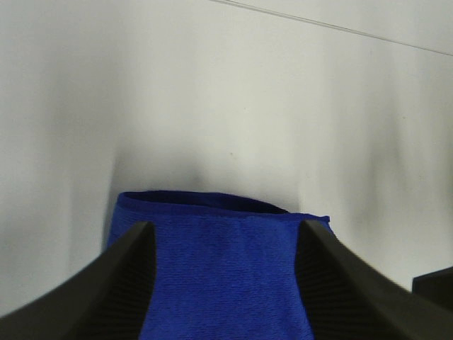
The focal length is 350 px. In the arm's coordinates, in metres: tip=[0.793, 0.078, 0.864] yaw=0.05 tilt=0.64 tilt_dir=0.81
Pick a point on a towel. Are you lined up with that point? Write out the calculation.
Towel: at (223, 269)
Going straight down, the gripper lands at: (133, 213)
Gap right in the picture ~ 0.051 m
Gap up in the picture ~ -0.035 m
Picture right, in the arm's axes = (cos(yaw), sin(yaw)) = (cos(0.05), sin(0.05)) = (0.999, 0.050)
Picture up, in the arm's axes = (-sin(yaw), cos(yaw)) = (-0.050, 0.999)
Move = gap right * picture right + gap up * picture up = 0.051 * (0.999, 0.050) + (-0.035) * (-0.050, 0.999) = (0.053, -0.032) m
New position = tip + move = (0.793, 0.078) + (0.053, -0.032) = (0.846, 0.046) m
Distance to move = sqrt(0.053**2 + (-0.032)**2) = 0.062 m
Lined up (within 0.02 m)? 0.062 >= 0.02, so no
